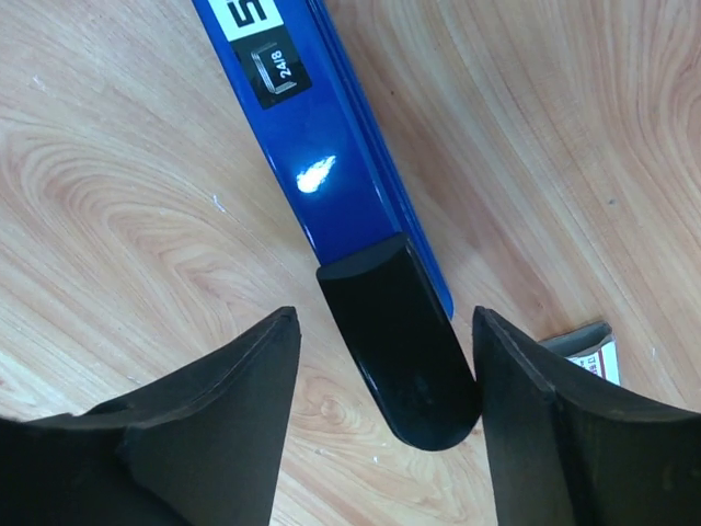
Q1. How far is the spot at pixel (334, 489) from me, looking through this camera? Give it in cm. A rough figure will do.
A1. The spot at pixel (334, 489) sits about 24 cm away.

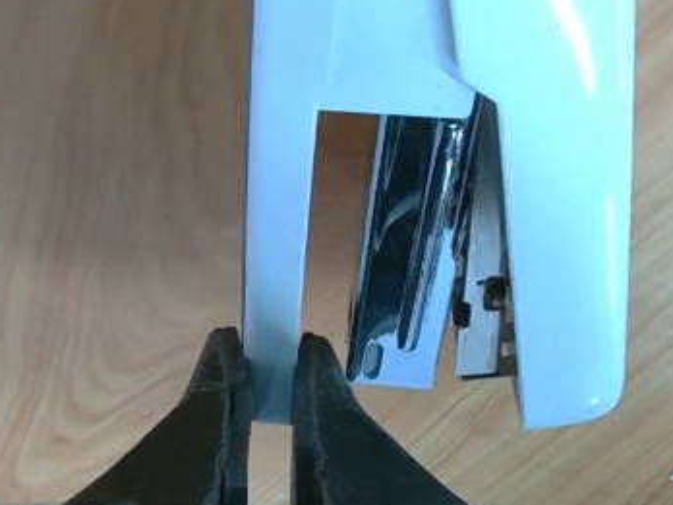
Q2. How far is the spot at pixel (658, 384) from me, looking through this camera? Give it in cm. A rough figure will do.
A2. The spot at pixel (658, 384) sits about 21 cm away.

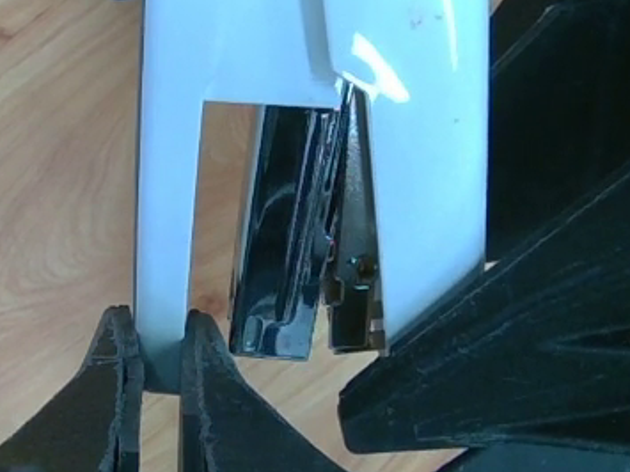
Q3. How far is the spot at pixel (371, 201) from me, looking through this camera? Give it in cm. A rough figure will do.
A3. The spot at pixel (371, 201) sits about 12 cm away.

